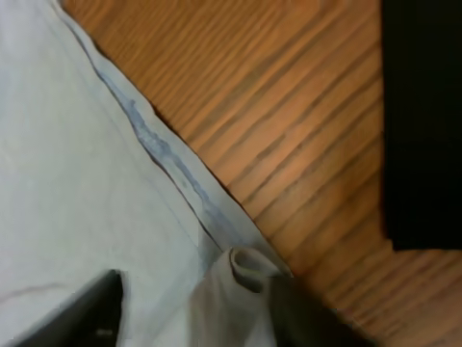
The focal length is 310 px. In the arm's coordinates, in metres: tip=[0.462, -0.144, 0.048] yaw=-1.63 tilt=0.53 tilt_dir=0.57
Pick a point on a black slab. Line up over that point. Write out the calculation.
Black slab: pixel (443, 125)
Going straight down, the gripper lands at: (233, 247)
Offset right in the image ≈ 0.082 m
Offset up in the image ≈ 0.053 m
Image right, in the arm's axes = (cos(yaw), sin(yaw)) = (cos(-1.63), sin(-1.63)) = (-0.059, -0.998)
Image up, in the arm's axes = (-sin(yaw), cos(yaw)) = (0.998, -0.059)
Move = offset right · image right + offset up · image up = 0.082 · (-0.059, -0.998) + 0.053 · (0.998, -0.059) = (0.048, -0.085) m
New position = tip + move = (0.462, -0.144) + (0.048, -0.085) = (0.510, -0.229) m
Distance to move = √(0.048² + (-0.085)²) = 0.098 m
Lined up before moving (within 0.02 m)? 0.098 ≥ 0.02, so no
